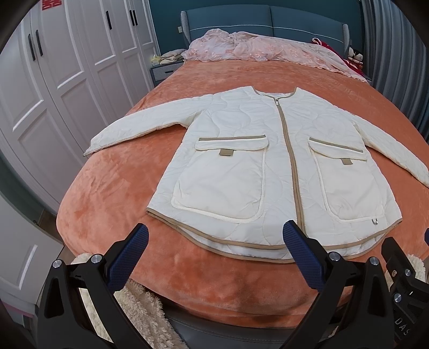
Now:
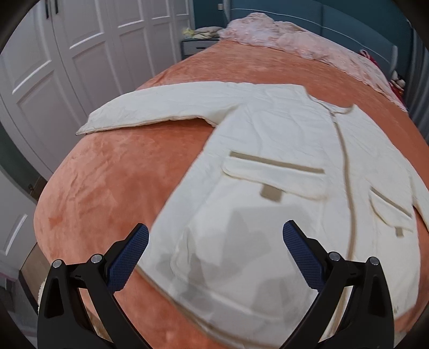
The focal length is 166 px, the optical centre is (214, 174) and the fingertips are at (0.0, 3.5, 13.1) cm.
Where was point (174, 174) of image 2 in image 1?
[165, 159]
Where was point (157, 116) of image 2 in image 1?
[147, 128]
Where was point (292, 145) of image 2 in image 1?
[240, 126]
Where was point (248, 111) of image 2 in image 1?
[208, 113]
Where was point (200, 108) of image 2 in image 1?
[175, 118]
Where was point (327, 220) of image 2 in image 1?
[269, 161]
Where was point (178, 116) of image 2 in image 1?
[162, 125]
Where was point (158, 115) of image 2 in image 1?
[148, 128]
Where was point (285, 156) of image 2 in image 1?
[235, 133]
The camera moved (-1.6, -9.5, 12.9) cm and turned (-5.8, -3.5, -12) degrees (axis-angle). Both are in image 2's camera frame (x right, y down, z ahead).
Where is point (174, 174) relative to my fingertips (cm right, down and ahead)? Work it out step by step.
In image 1: (165, 159)
Lens distortion: small
With the camera's turn undone = (165, 159) rotated by (5.8, 3.5, 12) degrees = (181, 133)
Parallax in y = 133 − 174 = -41 px
Pixels from centre = 133 − 174 = -41 px
Depth = (focal length × move down − pixels from centre × move ahead) ÷ parallax = (166 × (-9.5) − (-41) × 12.9) ÷ (-41) = (-1577 − (-528.9)) ÷ (-41) = -1048.1 ÷ (-41) = 25.6 cm
Right of the camera = (x − centre x) × depth ÷ focal length = (174 − 214) × 25.6 ÷ 166 = -6.2 cm
Down from the camera = (y − centre y) × depth ÷ focal length = (174 − 174) × 25.6 ÷ 166 = 0.0 cm
Offset = (right, down, depth) − fingertips = (-6.2, 0.0, 25.6) − (0.0, 3.5, 13.1) = (-6.2, -3.5, 12.5) cm
Between the fingers? no
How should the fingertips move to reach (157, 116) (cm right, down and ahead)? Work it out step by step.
In image 1: (147, 128)
Lens distortion: too large to triangulate
Estimated depth ≈ 31.0 cm
Right of the camera ≈ -11.7 cm
Down from the camera ≈ -11.9 cm
Offset = (right, down, depth) − fingertips = (-11.7, -11.9, 31.0) − (0.0, 3.5, 13.1) = (-11.7, -15.4, 17.9) cm
Between the fingers? no
